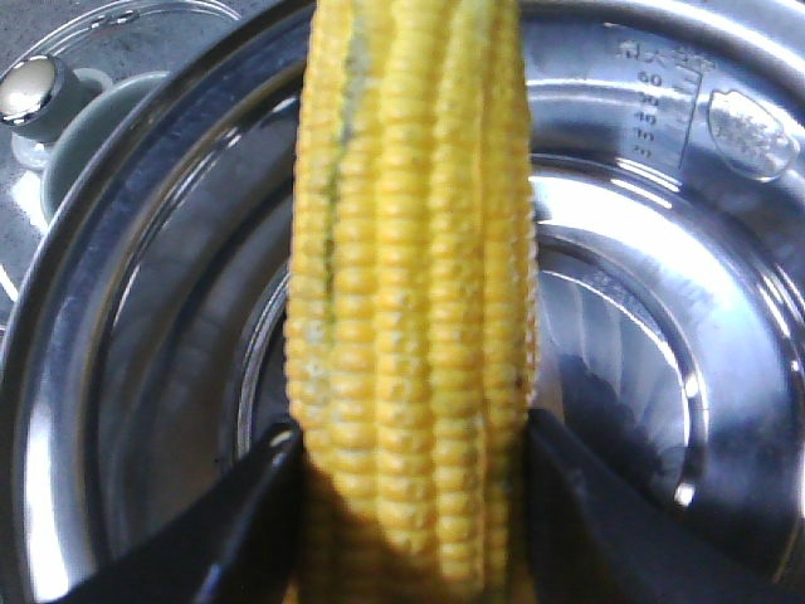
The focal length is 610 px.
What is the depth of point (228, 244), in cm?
20.2
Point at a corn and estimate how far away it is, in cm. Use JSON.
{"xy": [411, 324], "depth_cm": 8.8}
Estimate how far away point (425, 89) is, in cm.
9.3
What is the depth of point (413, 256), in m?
0.09
